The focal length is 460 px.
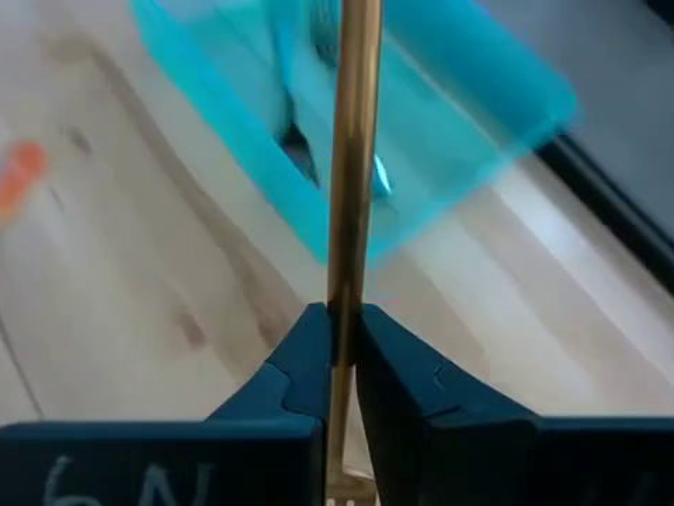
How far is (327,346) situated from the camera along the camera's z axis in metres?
0.082

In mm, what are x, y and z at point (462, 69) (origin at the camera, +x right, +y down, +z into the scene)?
(92, -136, 342)

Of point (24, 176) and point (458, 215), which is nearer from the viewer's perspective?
point (24, 176)

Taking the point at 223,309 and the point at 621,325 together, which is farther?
the point at 621,325

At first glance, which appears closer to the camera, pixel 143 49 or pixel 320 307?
pixel 320 307

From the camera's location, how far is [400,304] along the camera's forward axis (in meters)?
0.277

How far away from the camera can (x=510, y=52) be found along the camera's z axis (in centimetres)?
30.4

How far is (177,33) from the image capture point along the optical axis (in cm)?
25.4

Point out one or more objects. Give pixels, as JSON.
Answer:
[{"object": "slim gold utensil", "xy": [355, 141]}]

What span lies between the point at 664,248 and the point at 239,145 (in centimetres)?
28.7

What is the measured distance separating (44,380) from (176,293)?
77 millimetres

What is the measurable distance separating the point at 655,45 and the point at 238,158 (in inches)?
76.75

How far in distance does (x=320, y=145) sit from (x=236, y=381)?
0.543 feet

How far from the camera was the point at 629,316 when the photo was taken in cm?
30.6

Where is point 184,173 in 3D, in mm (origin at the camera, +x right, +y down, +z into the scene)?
(-97, -50, 284)

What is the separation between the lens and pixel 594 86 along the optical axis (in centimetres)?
152.5

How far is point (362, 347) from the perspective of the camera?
3.58 inches

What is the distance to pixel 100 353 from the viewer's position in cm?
23.0
